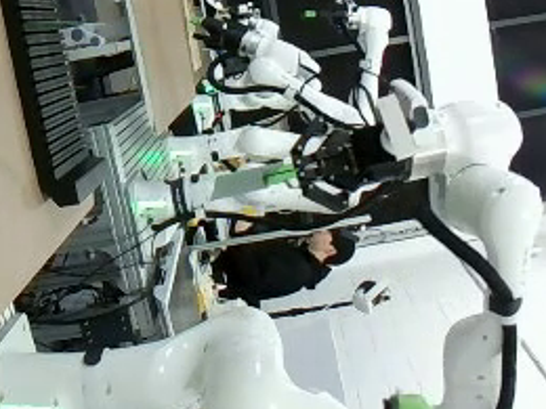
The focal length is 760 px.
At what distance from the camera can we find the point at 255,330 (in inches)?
39.97

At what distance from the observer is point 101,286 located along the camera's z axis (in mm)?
2156

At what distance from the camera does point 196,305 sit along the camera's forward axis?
261.7 cm

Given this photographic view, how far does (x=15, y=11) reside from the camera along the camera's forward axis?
870 mm

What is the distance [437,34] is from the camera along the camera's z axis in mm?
4954

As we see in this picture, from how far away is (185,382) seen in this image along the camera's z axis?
0.995 metres

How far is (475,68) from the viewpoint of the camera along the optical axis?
16.458 feet
